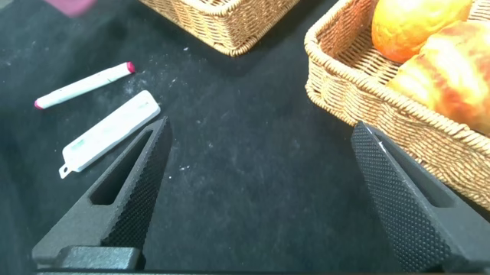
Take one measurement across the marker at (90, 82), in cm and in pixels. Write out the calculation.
True size ≈ 15.4 cm
Endpoints: (35, 105), (133, 66)
Apparent size = √((133 - 35)² + (105 - 66)²) = 105 px
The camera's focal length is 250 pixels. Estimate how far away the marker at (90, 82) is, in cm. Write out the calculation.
Distance from the camera = focal length × true size / apparent size = 250 × 15.4 / 105 = 36.7 cm
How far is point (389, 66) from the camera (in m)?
0.253
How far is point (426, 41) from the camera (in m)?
0.204
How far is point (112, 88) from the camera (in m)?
0.346
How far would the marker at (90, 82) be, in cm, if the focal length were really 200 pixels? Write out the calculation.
Distance from the camera = focal length × true size / apparent size = 200 × 15.4 / 105 = 29.3 cm
